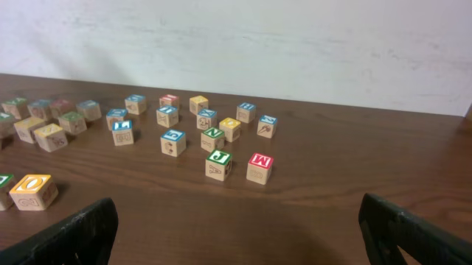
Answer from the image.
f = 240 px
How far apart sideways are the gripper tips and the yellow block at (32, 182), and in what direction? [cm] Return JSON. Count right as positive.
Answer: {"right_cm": -23.8}
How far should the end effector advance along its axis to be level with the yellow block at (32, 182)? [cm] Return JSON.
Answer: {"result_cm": 15.5}
